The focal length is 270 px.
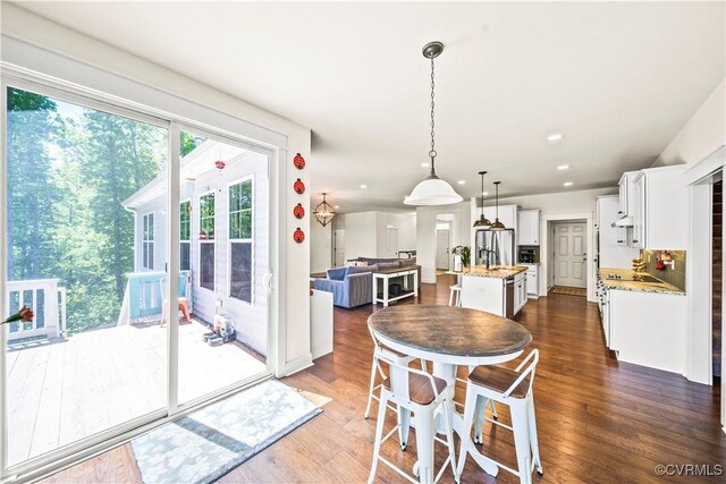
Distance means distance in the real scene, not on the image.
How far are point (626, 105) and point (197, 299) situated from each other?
4.76 metres

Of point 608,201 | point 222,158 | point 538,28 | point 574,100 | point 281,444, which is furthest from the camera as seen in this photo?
point 608,201

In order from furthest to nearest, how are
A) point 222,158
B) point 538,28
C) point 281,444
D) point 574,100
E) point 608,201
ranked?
point 608,201 > point 222,158 > point 574,100 > point 281,444 > point 538,28

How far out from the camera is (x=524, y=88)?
7.29ft

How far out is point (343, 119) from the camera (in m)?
2.79

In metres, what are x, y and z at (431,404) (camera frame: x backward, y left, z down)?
(-1.46, -0.37, 0.87)

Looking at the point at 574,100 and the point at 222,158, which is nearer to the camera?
the point at 574,100

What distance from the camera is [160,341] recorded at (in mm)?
2215

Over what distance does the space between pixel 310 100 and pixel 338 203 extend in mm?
6501

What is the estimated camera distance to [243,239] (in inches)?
124

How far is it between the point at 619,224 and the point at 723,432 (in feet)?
9.68

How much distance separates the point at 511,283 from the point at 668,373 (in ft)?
6.54

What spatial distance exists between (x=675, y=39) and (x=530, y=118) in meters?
1.13

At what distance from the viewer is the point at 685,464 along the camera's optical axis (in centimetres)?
172

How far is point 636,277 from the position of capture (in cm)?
407

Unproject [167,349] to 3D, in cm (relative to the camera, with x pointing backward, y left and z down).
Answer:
(-210, 151, 83)

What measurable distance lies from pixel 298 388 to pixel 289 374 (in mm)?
280

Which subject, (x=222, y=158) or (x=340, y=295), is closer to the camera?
(x=222, y=158)

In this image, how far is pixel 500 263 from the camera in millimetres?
6926

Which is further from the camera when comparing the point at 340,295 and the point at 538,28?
the point at 340,295

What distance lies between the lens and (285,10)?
1459 millimetres

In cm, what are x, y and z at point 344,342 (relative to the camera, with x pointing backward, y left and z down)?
(-379, 26, 140)

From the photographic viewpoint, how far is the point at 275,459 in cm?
176
